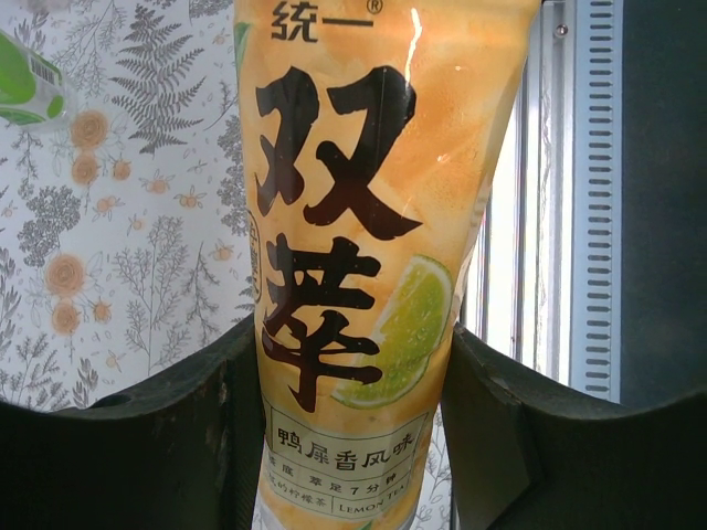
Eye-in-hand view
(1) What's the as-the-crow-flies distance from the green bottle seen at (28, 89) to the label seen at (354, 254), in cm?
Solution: approximately 42.8 centimetres
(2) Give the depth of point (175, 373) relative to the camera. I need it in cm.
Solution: approximately 9.3 centimetres
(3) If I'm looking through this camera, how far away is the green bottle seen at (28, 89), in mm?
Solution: approximately 372 millimetres
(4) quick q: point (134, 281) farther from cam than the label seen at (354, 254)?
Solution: yes
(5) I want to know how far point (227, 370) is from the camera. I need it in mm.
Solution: approximately 96 millimetres
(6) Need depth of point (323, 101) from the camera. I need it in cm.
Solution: approximately 7.5 centimetres
